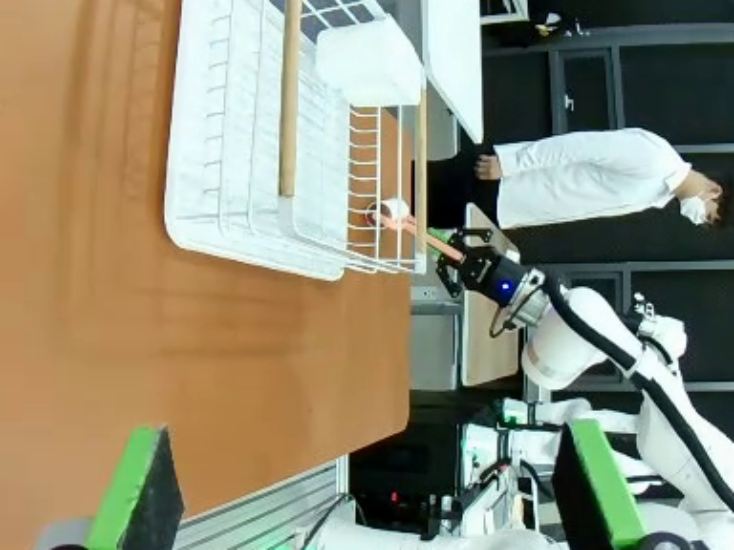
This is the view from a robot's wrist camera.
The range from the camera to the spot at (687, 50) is 359.9 cm.
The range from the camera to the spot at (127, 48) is 56.3 cm.
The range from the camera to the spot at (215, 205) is 70.2 cm.
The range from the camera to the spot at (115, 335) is 55.8 cm.
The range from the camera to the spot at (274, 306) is 82.8 cm.
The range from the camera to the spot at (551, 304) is 100.9 cm.
